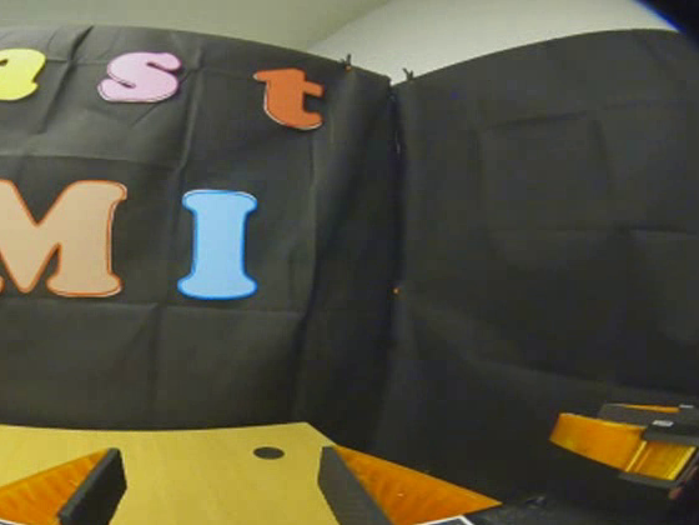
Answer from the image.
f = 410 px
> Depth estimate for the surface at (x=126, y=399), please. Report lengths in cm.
Depth: 63.2 cm.
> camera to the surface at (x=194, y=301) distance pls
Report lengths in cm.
Roughly 72.7 cm.
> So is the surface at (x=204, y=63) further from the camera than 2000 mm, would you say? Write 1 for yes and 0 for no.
0
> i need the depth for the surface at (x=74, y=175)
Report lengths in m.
0.608 m or so.
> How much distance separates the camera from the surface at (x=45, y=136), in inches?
Looks like 22.7 in.
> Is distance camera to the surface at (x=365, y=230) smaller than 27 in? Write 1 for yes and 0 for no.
0
